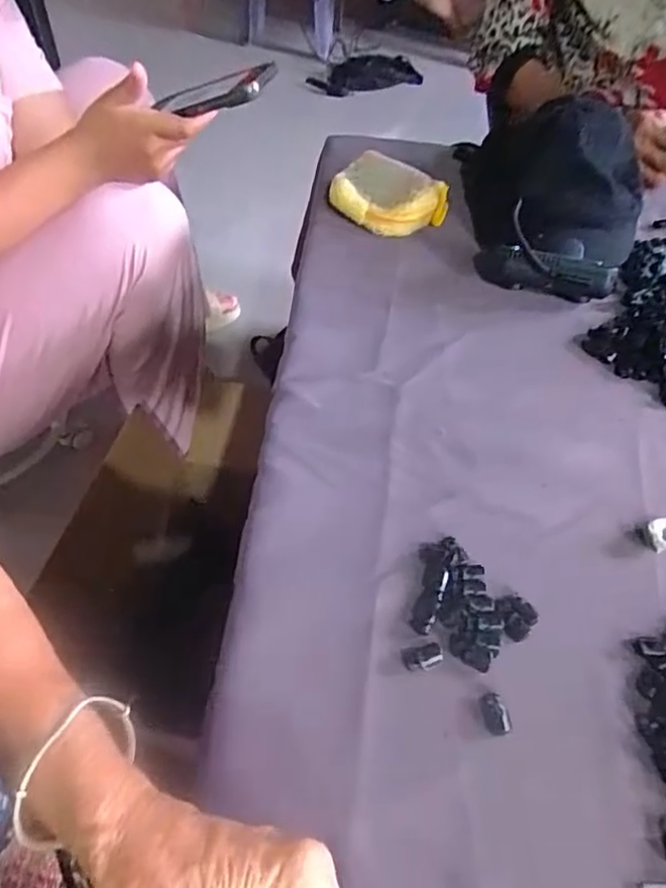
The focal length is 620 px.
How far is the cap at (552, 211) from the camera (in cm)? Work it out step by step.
Opposite edges: (568, 95), (567, 300)
Actual size ≈ 19.4 cm
Size in the image = √((568 - 567)² + (300 - 95)²) = 205 px
Distance from the camera = focal length × actual size / size in the image = 620 × 19.4 / 205 = 58.7 cm
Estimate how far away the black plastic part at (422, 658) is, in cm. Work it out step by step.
Opposite edges: (402, 663), (442, 652)
Actual size ≈ 2.3 cm
Size in the image = √((442 - 402)² + (663 - 652)²) = 41 px
Distance from the camera = focal length × actual size / size in the image = 620 × 2.3 / 41 = 34.8 cm
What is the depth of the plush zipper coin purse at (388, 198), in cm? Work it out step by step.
Opposite edges: (338, 172), (441, 224)
Actual size ≈ 11.7 cm
Size in the image = √((441 - 338)² + (224 - 172)²) = 115 px
Distance from the camera = focal length × actual size / size in the image = 620 × 11.7 / 115 = 63.1 cm
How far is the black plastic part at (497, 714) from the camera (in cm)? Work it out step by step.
Opposite edges: (487, 691), (501, 736)
Actual size ≈ 2.5 cm
Size in the image = √((501 - 487)² + (736 - 691)²) = 47 px
Distance from the camera = focal length × actual size / size in the image = 620 × 2.5 / 47 = 33.0 cm
